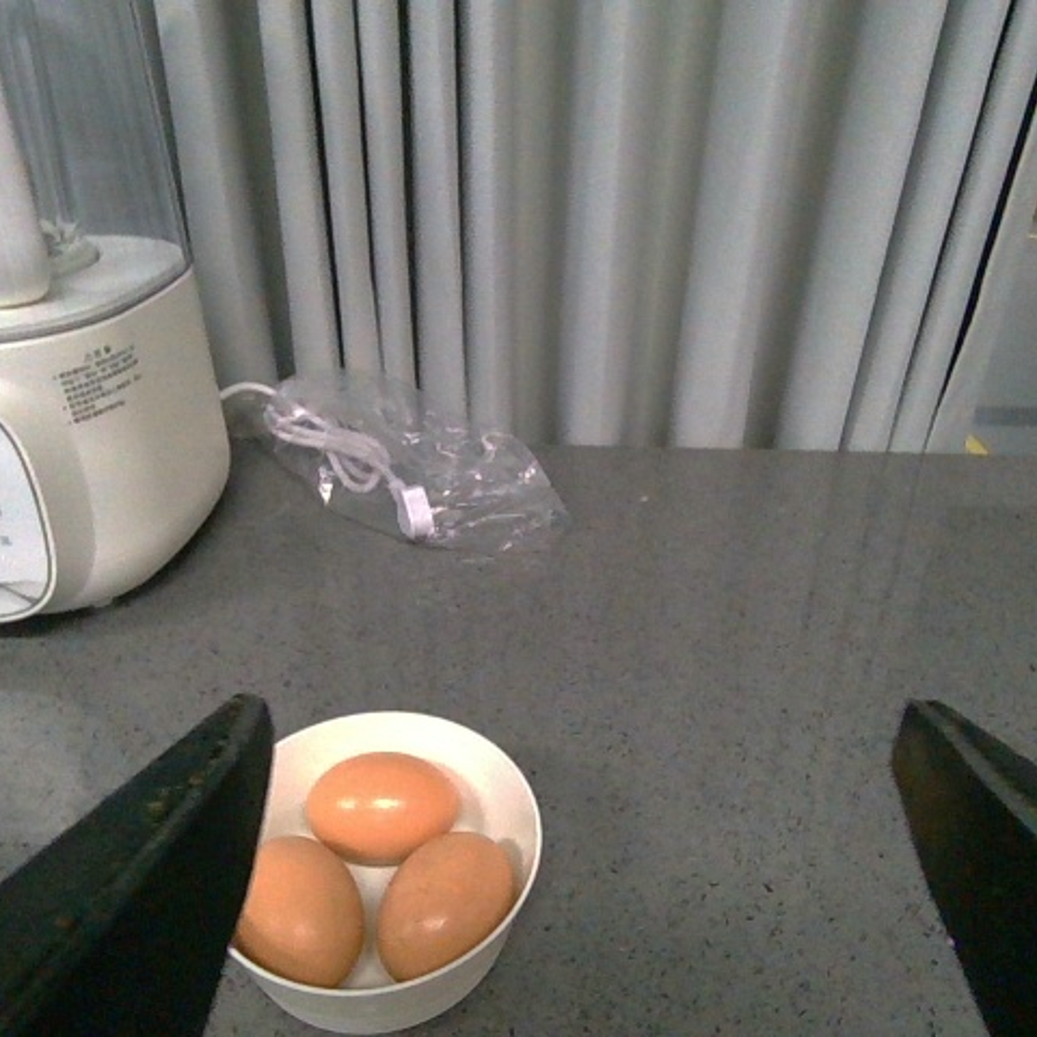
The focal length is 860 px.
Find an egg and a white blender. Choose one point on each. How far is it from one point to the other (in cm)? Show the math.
Egg: at (303, 908), depth ≈ 27.8 cm
White blender: at (18, 441), depth ≈ 39.0 cm
Offset in the image plane ≈ 22.5 cm
Depth offset = 39.0 - 27.8 = 11.2 cm
Total distance = sqrt(offset in the image plane^2 + depth offset^2) = sqrt(22.5^2 + 11.2^2) = 25.1 cm
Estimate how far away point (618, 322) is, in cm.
64.7
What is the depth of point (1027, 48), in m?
0.518
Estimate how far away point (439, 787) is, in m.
0.328
